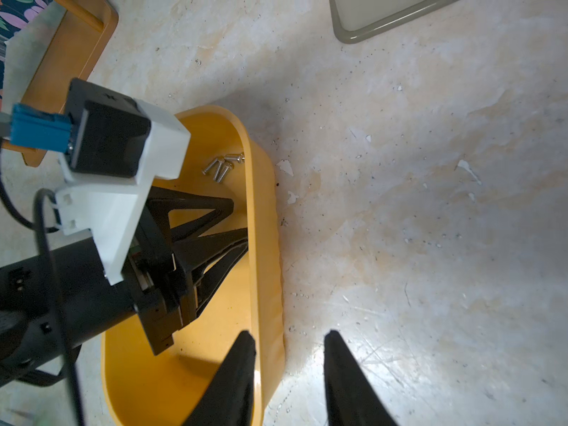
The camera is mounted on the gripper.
dist the spot at (66, 14) to the screws at pixel (225, 165) ... 17.7 in.
farther from camera (the screws at pixel (225, 165) vs the spot at (66, 14)) ... The spot at (66, 14).
distance from the spot at (127, 280) to the spot at (87, 63) ... 16.0 in.
depth of the spot at (465, 338) ... 6.6 in.
farther of the spot at (224, 342) and the spot at (127, 280) ... The spot at (224, 342).
distance from camera to the spot at (87, 63) ... 14.1 in.
straight-line distance the spot at (269, 106) to the spot at (224, 342) ... 8.7 in.
more distant of the spot at (269, 106) / the spot at (393, 46) ... The spot at (269, 106).
